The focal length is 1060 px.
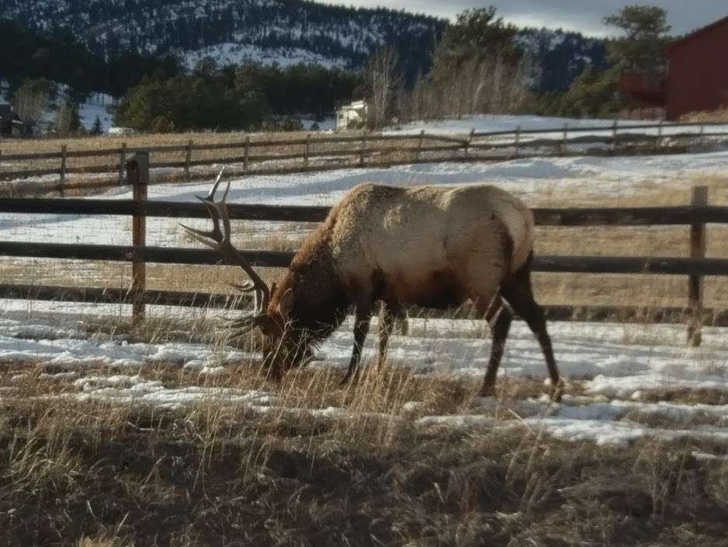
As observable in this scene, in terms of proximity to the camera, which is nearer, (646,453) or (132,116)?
(646,453)

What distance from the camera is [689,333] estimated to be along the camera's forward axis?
8795 millimetres

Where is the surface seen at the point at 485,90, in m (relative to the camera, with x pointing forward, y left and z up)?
(54.69, -6.28, 9.45)

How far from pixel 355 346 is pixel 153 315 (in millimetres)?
2807

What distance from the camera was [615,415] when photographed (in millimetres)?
6278

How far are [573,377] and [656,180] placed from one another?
19.2 metres

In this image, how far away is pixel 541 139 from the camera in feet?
112

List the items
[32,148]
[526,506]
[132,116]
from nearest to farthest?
[526,506], [32,148], [132,116]

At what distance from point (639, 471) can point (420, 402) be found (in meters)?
1.64

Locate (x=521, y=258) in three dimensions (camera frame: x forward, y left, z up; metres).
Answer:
(7.19, -1.08, 0.10)

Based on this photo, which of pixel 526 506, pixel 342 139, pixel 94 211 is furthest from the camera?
pixel 342 139

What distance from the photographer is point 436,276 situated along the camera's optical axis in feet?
23.8

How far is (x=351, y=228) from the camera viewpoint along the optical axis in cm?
768

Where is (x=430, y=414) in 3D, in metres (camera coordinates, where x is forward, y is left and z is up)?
(6.26, -0.39, -0.83)

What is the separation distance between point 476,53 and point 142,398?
59.3 metres

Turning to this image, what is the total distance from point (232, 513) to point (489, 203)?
288 cm

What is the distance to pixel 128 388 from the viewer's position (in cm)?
689

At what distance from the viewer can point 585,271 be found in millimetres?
8876

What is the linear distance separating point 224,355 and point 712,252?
8.94 meters

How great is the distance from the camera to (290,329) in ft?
25.4

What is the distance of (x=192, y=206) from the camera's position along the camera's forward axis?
31.0 feet

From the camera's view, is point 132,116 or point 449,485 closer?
point 449,485
